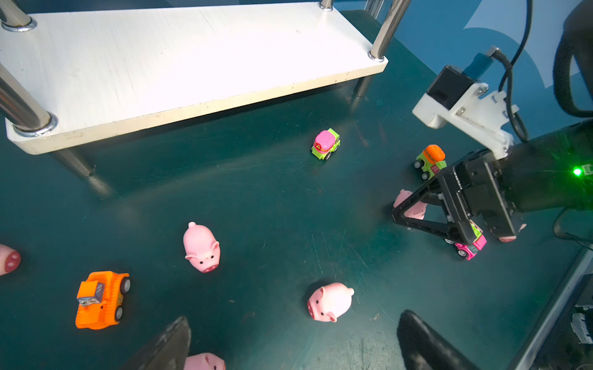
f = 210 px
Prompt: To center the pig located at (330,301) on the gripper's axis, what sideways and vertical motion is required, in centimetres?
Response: Aligning the claw with the pig located at (330,301) in gripper coordinates takes 4.1 centimetres right and 8.8 centimetres down.

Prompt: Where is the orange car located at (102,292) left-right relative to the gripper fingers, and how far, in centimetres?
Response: For the orange car located at (102,292): 16.0 centimetres left.

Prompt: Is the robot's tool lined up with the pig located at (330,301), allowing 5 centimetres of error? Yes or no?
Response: no

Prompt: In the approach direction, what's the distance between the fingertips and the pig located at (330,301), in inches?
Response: It's 3.4 inches.

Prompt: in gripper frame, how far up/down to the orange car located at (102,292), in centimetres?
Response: The gripper's vertical error to the orange car located at (102,292), expressed in its own frame, is 5.3 centimetres down.

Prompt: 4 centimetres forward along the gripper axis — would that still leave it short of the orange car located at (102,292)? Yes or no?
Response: yes

